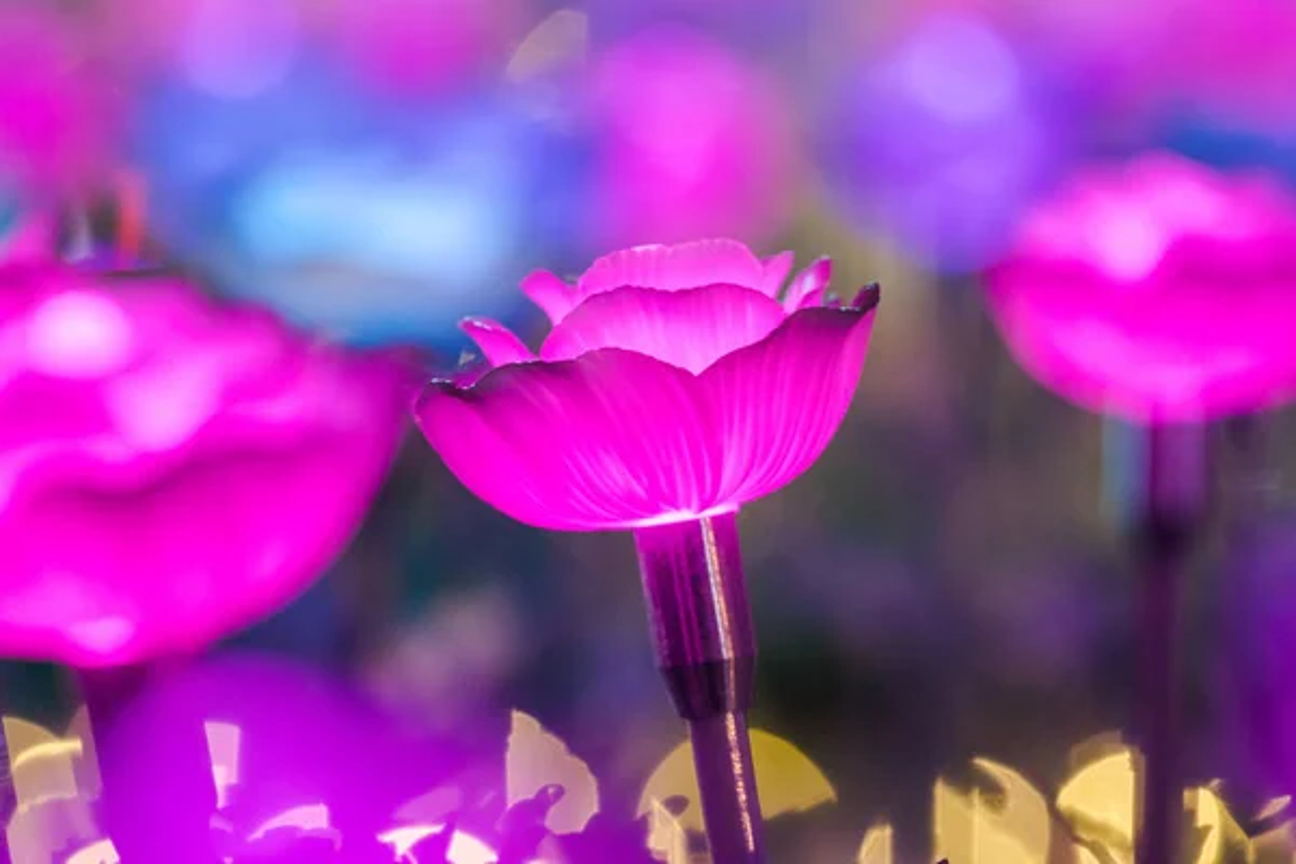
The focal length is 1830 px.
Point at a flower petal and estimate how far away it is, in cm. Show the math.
Position in the image: (579, 441)
Edge pixels: (420, 426), (718, 452)
Span in the image = √((718 − 420)² + (452 − 426)²) = 299 px
Actual span ≈ 5.6 cm
Distance from the camera = focal length × actual span / span in the image = 1830 × 5.6 / 299 = 34.3 cm
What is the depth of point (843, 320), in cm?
33.7
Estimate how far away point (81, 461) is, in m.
0.342
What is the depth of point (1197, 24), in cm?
50.5
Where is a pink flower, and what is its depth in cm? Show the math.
Position in the image: (655, 387)
Edge pixels: (435, 448), (871, 327)
Span in the image = √((871 − 435)² + (448 − 327)²) = 452 px
Actual span ≈ 8.5 cm
Distance from the camera = focal length × actual span / span in the image = 1830 × 8.5 / 452 = 34.4 cm
